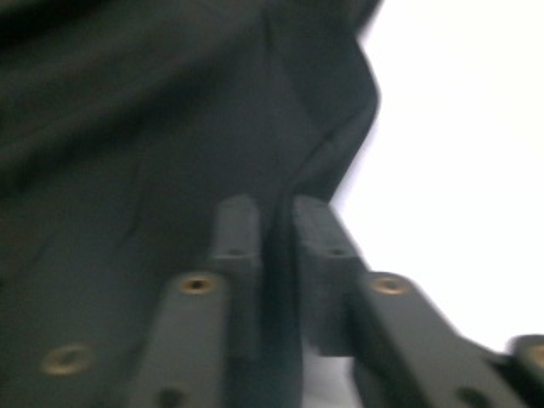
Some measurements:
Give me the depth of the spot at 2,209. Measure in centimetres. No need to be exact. 15
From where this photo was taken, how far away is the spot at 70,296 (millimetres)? 119
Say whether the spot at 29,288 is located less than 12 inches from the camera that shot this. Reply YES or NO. YES
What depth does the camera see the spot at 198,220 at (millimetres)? 141
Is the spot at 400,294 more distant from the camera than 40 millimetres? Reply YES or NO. YES
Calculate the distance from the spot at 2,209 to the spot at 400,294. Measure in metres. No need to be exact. 0.16
